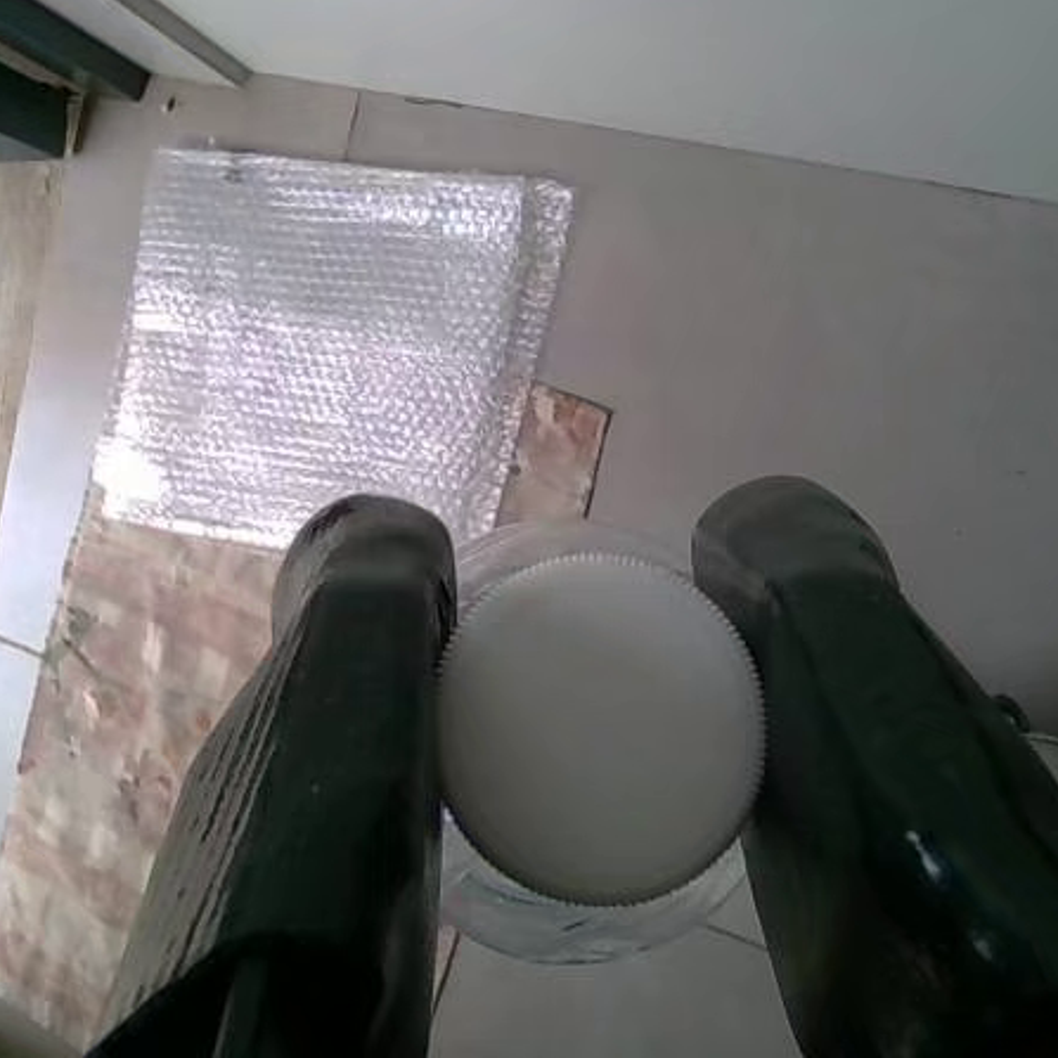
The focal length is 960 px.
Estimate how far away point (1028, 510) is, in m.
0.563
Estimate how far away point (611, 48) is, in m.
0.488
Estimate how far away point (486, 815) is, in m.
0.074
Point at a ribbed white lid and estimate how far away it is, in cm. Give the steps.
Location: (600, 730)
Opposite edges: (602, 552), (602, 905)
Apparent span = 905 - 552 = 353 px
True span ≈ 2.8 cm
Depth = focal length * true span / apparent span = 960 * 2.8 / 353 = 7.6 cm
